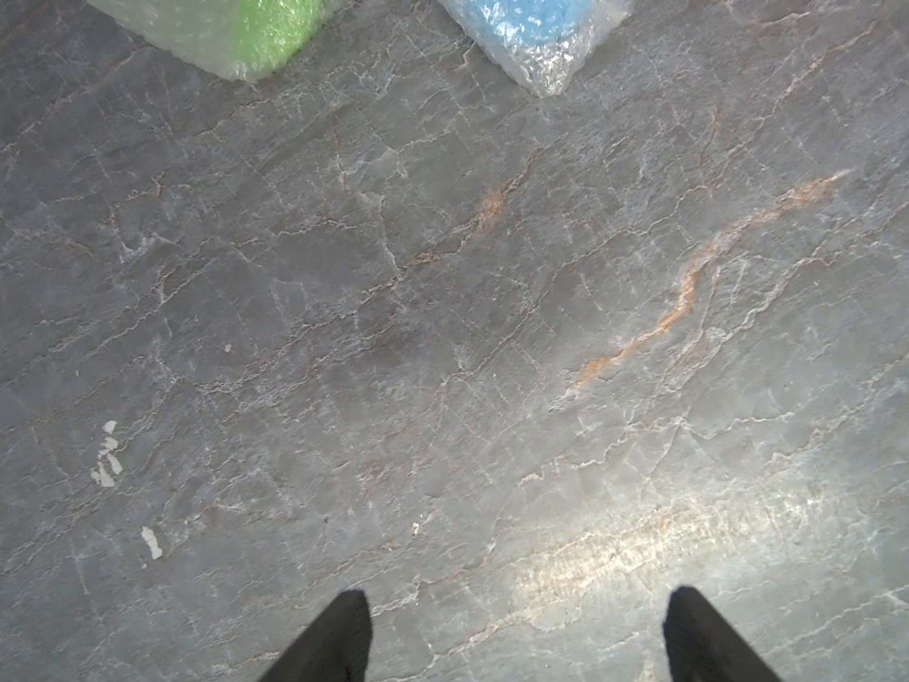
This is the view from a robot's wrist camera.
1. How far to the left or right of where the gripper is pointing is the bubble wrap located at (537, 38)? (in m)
right: 0.015
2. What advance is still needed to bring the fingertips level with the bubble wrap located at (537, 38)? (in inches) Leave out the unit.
7.7
